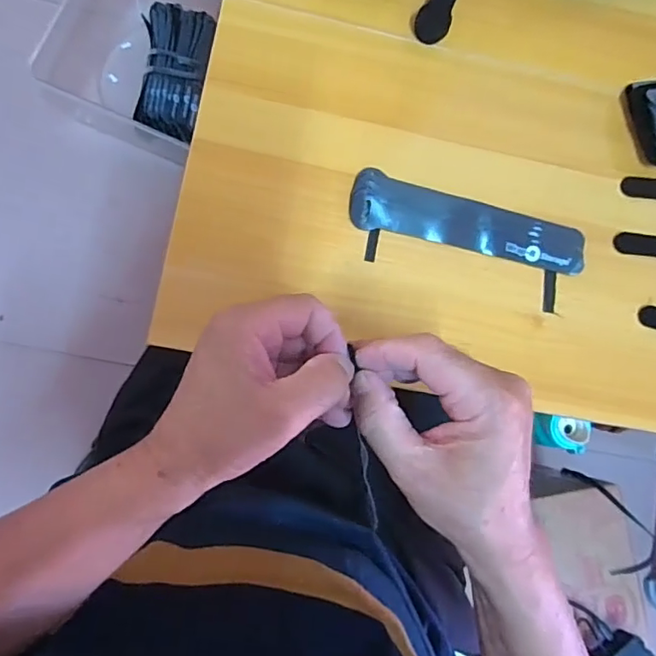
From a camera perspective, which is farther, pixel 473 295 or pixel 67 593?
pixel 473 295

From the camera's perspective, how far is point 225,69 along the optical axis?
422 millimetres

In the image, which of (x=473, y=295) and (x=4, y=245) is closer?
(x=473, y=295)

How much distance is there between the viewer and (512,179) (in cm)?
45.9

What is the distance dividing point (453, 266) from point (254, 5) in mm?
274

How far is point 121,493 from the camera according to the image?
271 millimetres

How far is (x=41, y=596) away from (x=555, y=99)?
0.533 metres

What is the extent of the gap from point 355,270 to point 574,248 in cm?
18.8

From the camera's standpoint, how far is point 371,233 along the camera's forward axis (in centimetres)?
43.1

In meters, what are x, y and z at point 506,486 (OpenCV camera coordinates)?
(0.089, 0.079, 0.269)

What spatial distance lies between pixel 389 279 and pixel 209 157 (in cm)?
17.2

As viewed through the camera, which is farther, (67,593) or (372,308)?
(372,308)

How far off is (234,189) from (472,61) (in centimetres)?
23.8

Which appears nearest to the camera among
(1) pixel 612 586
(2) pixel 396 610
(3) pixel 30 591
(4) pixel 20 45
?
(3) pixel 30 591

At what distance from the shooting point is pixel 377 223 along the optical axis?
16.97 inches

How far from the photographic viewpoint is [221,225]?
40.8 cm

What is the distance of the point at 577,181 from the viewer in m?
0.468

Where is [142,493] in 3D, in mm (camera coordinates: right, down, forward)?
(-95, 84, 267)

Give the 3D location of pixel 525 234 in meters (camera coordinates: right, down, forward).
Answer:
(0.167, -0.080, 0.451)

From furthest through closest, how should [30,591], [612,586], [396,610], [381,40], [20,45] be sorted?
[20,45] → [612,586] → [381,40] → [396,610] → [30,591]

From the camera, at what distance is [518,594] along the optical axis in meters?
0.277

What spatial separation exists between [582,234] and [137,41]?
0.837m

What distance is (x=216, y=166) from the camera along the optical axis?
408mm
